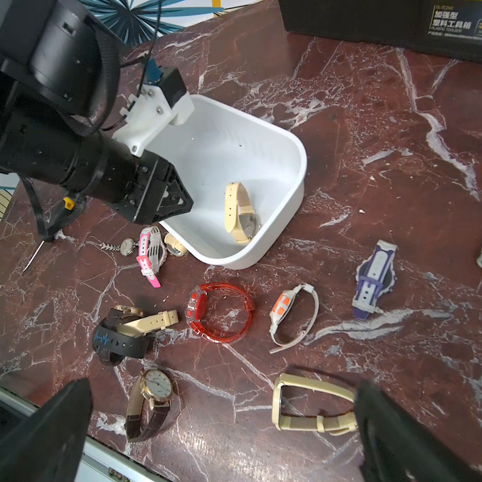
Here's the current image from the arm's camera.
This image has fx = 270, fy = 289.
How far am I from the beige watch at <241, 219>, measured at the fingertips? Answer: 0.240 m.
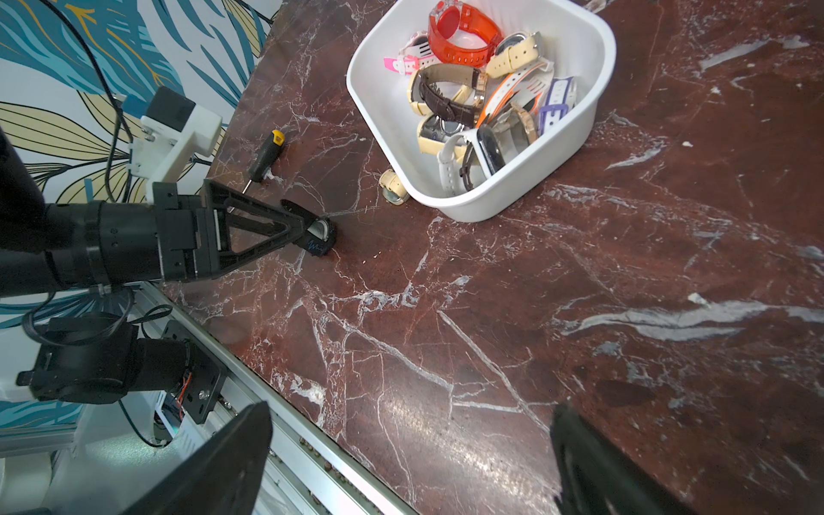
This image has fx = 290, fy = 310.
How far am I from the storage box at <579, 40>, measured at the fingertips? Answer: 0.255 m.
